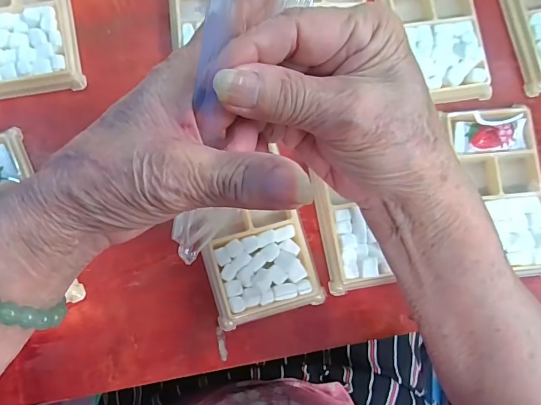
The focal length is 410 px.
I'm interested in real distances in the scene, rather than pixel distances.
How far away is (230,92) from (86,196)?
0.068m

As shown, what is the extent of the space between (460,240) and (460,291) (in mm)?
30

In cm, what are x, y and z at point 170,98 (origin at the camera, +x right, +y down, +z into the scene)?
(-4.0, -4.1, 16.6)

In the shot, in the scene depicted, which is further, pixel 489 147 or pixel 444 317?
pixel 489 147

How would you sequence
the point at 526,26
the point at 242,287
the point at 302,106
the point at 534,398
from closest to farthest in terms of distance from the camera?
the point at 302,106, the point at 534,398, the point at 242,287, the point at 526,26

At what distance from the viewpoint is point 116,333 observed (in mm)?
284

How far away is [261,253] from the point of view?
0.302 m

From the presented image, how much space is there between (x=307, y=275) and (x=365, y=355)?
23.6 centimetres

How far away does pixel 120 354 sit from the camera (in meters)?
0.280

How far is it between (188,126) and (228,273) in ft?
0.503

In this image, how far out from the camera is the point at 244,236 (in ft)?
0.993

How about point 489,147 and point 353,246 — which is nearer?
point 353,246

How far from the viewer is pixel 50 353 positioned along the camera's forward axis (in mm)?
274

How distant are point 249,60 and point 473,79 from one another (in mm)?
256

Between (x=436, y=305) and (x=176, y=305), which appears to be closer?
(x=436, y=305)

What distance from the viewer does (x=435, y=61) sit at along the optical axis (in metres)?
0.354

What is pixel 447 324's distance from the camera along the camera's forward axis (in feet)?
0.757

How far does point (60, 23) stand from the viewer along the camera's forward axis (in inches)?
12.49

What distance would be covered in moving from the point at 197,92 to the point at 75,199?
0.064 meters

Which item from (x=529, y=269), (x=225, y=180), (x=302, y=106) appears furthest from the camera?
(x=529, y=269)

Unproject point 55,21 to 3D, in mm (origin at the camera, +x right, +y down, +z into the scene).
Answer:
(-165, -137, 317)

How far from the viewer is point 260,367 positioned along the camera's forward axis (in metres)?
0.392

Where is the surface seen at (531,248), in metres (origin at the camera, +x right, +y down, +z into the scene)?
(0.197, 0.038, 0.332)
